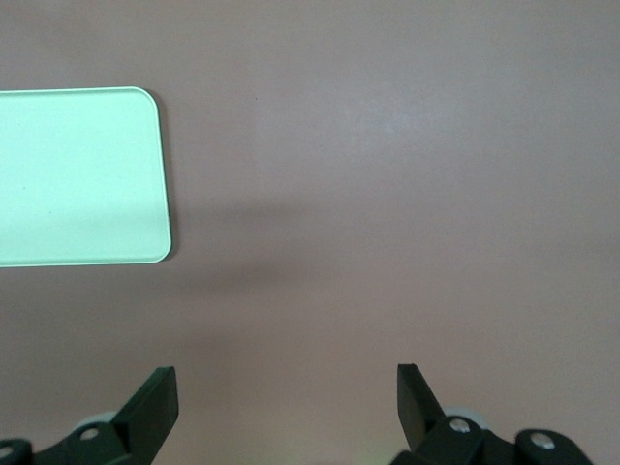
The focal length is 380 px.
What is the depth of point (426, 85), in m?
0.54
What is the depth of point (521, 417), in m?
0.65
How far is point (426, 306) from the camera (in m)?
0.61
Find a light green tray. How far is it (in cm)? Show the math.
Location: (82, 183)
Opposite edges: (81, 89), (85, 263)
Size in the image = √((85 - 81)² + (263 - 89)²) = 174 px
Actual size ≈ 26.8 cm
Distance from the camera = focal length × actual size / size in the image = 380 × 26.8 / 174 = 58.5 cm
